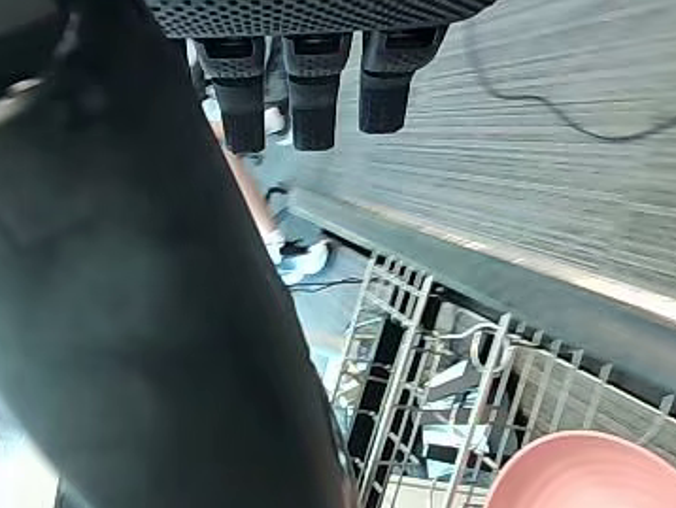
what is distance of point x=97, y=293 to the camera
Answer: 0.052 metres
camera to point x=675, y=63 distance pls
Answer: 0.911 metres
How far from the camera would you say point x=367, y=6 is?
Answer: 0.073 metres
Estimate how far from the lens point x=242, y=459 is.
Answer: 0.065 metres
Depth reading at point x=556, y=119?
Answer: 1.112 metres
